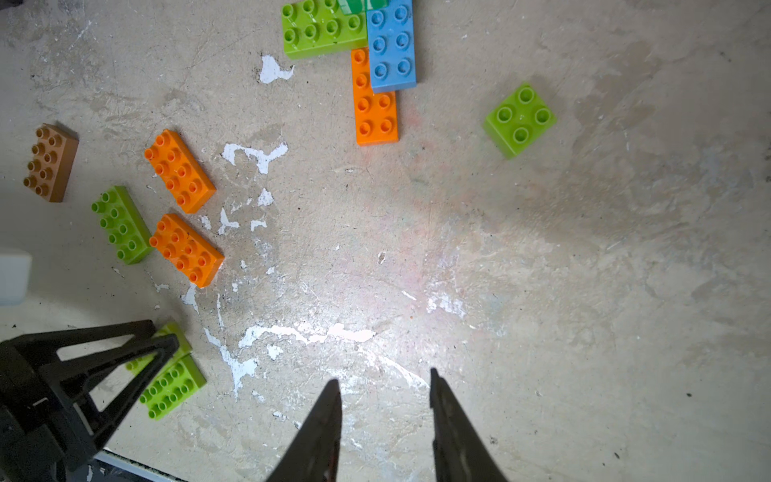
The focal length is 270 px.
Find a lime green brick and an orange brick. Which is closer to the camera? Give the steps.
Lime green brick: at (520, 119), depth ≈ 17.5 cm
Orange brick: at (186, 179), depth ≈ 23.5 cm
Depths: 17.5 < 23.5
Closer: lime green brick
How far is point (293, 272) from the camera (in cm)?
23.5
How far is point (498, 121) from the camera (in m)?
0.176
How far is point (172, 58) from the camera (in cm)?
23.9
